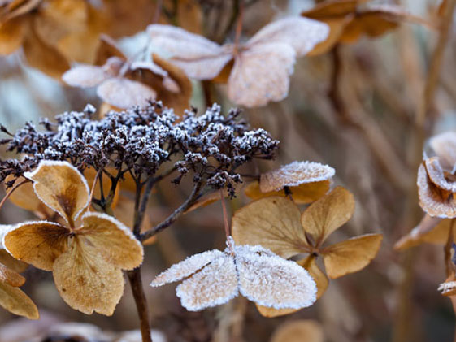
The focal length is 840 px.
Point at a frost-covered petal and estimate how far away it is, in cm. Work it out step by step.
Position in the image: (273, 279)
Opposite edges: (235, 261), (315, 300)
Size in pixels = sqrt((315 - 235)**2 + (300 - 261)**2) = 89 px
Physical size ~ 2.0 cm
Depth = focal length * physical size / size in pixels = 840 * 2.0 / 89 = 18.9 cm
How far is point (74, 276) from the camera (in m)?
0.198
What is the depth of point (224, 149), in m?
0.206
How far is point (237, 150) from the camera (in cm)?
20.2
